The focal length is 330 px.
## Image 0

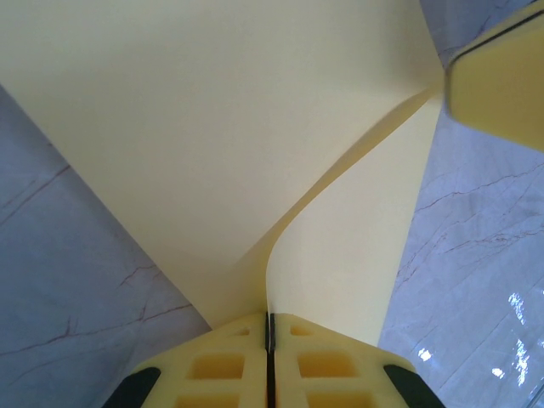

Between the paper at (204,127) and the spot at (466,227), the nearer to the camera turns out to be the paper at (204,127).
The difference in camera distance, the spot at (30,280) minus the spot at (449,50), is -4.4 centimeters.
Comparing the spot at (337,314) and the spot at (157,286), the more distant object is the spot at (337,314).
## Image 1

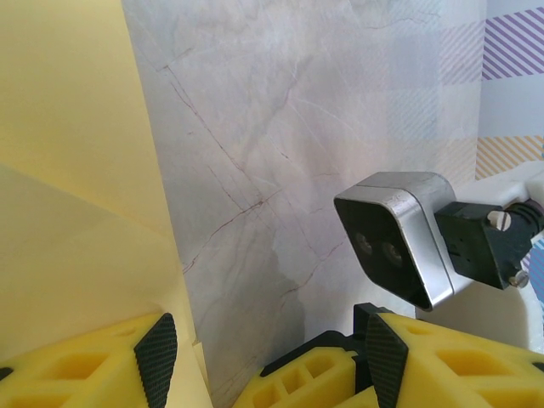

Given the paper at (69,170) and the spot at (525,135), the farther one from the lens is the spot at (525,135).
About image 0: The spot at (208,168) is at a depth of 7.5 centimeters.
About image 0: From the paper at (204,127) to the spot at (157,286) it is 3.7 centimeters.
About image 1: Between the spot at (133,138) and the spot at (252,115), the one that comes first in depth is the spot at (133,138).
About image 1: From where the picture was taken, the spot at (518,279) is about 9.1 centimeters away.
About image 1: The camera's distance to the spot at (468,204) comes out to 9.5 centimeters.
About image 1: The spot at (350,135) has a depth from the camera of 17.9 centimeters.
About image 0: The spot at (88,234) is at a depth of 6.6 centimeters.
